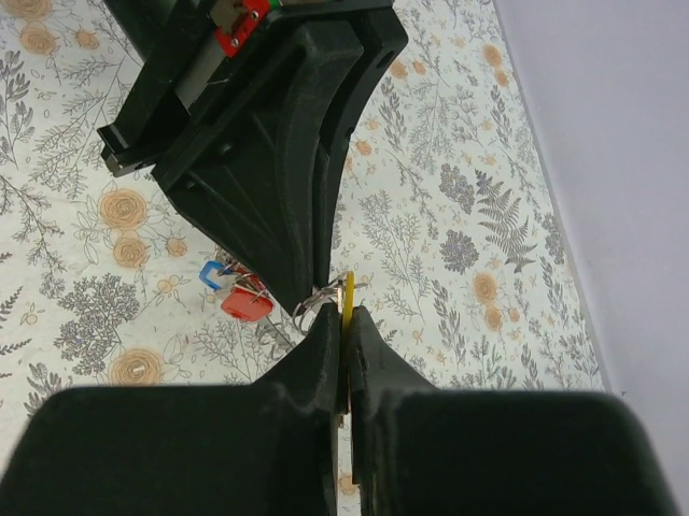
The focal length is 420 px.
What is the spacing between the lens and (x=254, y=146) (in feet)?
0.48

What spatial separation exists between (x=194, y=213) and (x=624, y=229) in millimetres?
617

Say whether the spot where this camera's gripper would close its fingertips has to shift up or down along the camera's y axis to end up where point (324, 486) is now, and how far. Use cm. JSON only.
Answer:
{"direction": "down", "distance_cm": 1.8}

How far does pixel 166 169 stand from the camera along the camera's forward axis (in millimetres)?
160

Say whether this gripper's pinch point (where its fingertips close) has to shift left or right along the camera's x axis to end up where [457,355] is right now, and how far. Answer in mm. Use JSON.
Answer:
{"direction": "right", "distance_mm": 132}

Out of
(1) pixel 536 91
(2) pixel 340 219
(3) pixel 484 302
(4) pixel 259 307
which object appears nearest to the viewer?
(4) pixel 259 307

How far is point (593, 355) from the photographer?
614 millimetres

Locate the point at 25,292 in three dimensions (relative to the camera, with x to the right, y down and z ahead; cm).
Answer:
(-26.2, 2.4, 33.7)

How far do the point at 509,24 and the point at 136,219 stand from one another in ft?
2.22

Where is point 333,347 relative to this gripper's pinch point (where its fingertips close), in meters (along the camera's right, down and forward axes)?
(-0.003, 0.002, -0.047)

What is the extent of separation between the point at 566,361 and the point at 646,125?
1.099 ft

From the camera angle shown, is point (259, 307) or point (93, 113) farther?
point (93, 113)

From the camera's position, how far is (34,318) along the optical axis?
336 mm

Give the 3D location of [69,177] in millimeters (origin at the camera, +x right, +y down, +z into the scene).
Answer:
(-247, -75, 370)

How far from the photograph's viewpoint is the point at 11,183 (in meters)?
0.35

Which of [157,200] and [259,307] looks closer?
[259,307]

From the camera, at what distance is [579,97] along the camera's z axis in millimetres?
623

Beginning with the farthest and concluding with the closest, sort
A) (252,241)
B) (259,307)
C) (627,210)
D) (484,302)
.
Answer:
(627,210) → (484,302) → (259,307) → (252,241)

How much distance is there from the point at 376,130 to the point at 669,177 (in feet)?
1.25

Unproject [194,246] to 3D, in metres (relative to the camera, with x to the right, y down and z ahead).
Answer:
(-0.148, -0.016, 0.403)

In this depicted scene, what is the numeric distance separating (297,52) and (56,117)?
374 millimetres

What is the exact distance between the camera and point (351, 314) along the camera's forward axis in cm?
13.1

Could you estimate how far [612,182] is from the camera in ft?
1.96

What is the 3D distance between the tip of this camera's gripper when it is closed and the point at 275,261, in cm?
4.6

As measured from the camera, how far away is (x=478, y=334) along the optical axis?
1.736 ft

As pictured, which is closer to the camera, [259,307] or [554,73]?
[259,307]

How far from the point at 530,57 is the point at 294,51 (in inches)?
28.11
